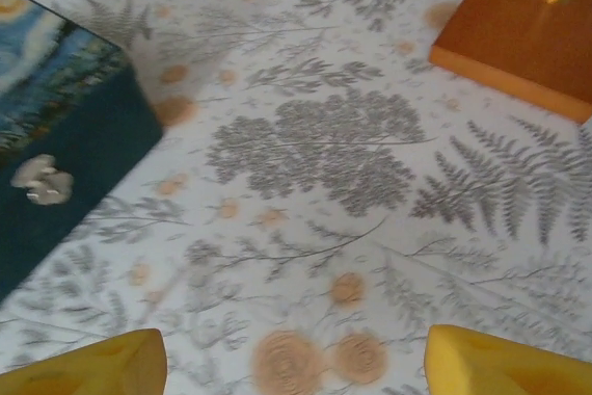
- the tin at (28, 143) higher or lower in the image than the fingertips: higher
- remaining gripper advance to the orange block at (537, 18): 27 cm
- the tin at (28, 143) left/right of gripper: left
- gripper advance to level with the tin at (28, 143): 14 cm
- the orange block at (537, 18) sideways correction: 19 cm to the right
